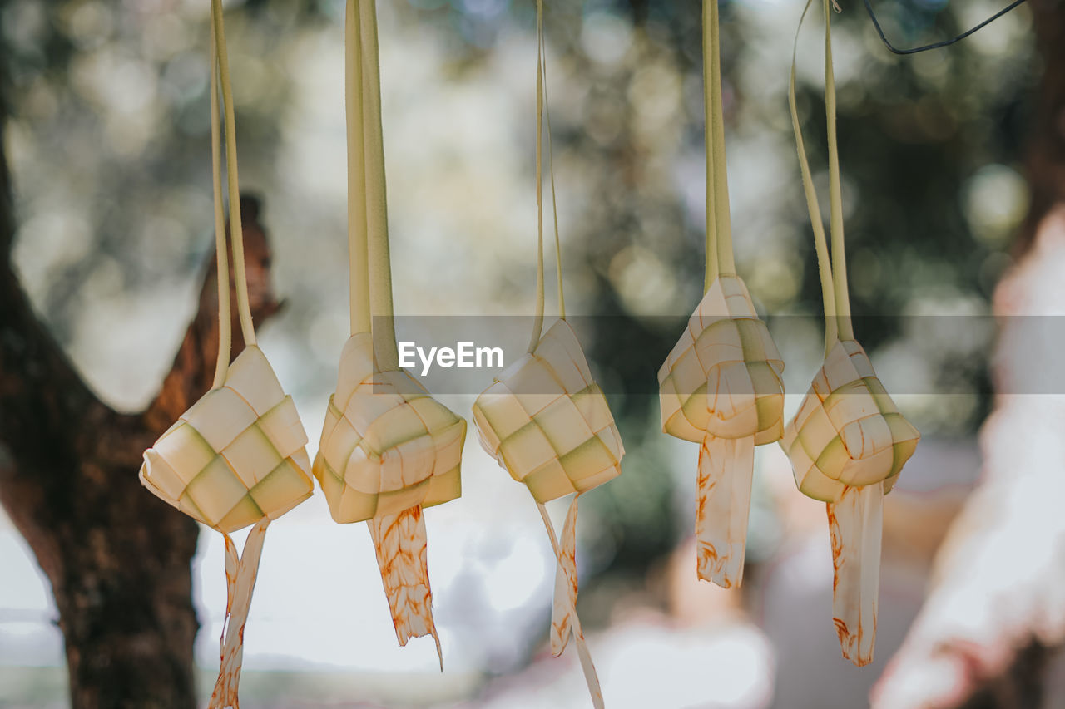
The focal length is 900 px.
> What's the spatial distance between the diamond-shaped woven pouch at (384, 442) and the dangling leaf ribbon at (569, 599) (inches)?
4.8 inches
> Need depth of the diamond-shaped woven pouch at (384, 442) from the camera. Report lengths in inches.
16.0 inches
> Distance of the dangling leaf ribbon at (569, 599) from the lens (inches)?
17.4 inches
> the depth at point (735, 504) (inches)?
18.1 inches
> I want to know how far point (823, 482) is from the camera. Report lengths in inches.
18.7 inches
> Give me the range from the camera to point (366, 305). Report lengths in inches.
17.3 inches
> Point (436, 454) is how far from the camera (inches)?
16.7 inches
